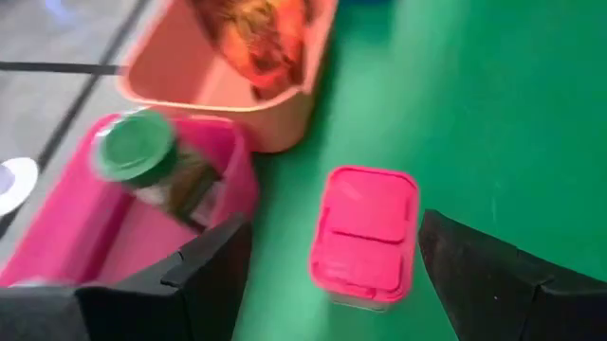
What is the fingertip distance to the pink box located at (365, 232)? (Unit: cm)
My estimate: 4.6 centimetres.
